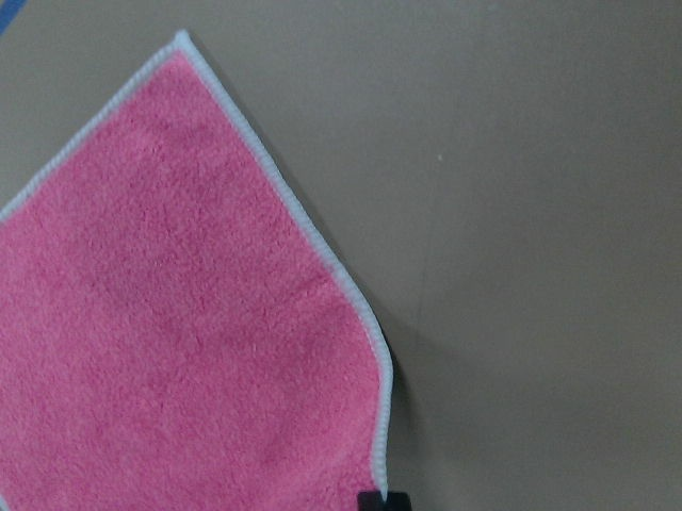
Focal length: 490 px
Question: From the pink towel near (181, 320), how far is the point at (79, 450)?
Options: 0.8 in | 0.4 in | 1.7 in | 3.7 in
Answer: 3.7 in

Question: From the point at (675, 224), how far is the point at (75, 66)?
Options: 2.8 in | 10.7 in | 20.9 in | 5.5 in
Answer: 10.7 in

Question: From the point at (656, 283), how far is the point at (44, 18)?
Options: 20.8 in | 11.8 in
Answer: 11.8 in

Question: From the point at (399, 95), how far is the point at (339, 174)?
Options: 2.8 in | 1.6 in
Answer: 1.6 in

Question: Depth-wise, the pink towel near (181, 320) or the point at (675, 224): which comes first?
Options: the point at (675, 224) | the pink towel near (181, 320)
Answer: the point at (675, 224)

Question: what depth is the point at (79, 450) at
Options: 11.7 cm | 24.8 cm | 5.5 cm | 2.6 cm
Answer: 24.8 cm

